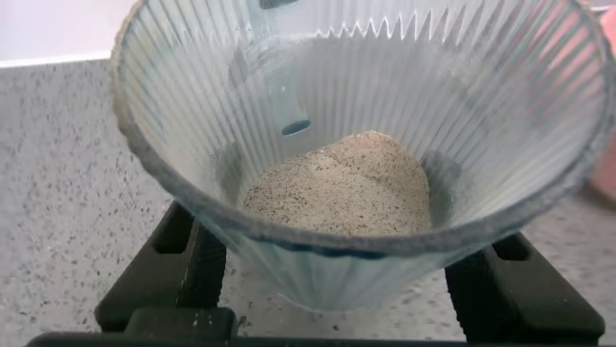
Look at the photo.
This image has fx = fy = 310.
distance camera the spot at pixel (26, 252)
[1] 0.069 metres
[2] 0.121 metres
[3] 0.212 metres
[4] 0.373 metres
3
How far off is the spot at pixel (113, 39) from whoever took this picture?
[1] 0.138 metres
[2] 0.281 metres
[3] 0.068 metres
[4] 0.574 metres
2
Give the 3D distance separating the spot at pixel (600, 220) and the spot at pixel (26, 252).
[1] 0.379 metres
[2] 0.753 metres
1
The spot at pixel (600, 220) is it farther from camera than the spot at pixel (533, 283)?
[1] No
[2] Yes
2
